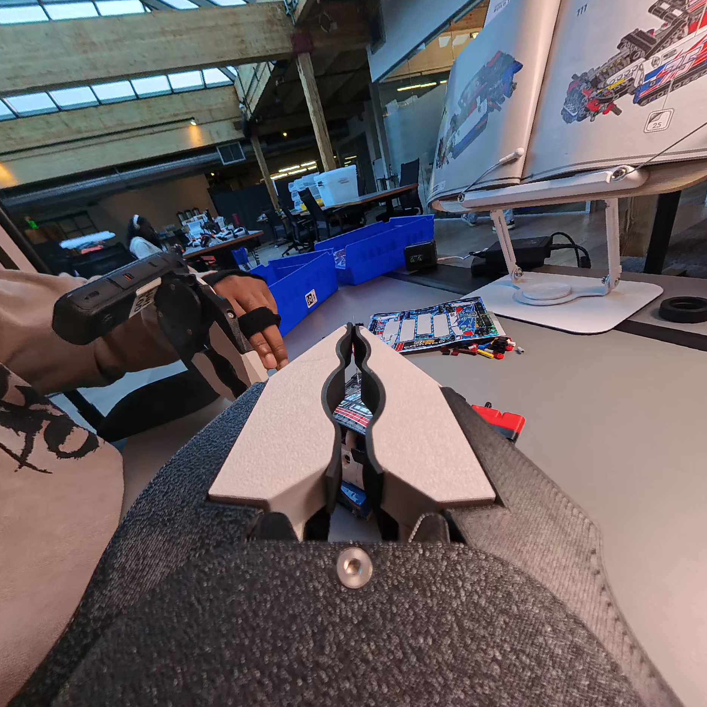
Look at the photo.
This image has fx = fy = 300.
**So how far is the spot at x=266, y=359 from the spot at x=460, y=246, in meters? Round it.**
roughly 3.55 m

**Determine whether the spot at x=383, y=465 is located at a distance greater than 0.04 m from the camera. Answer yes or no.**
Yes.

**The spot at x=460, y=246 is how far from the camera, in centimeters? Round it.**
338 cm from the camera.

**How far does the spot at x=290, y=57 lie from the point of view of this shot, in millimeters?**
Somewhere near 4956 mm.

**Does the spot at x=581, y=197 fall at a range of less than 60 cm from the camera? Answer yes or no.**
Yes.

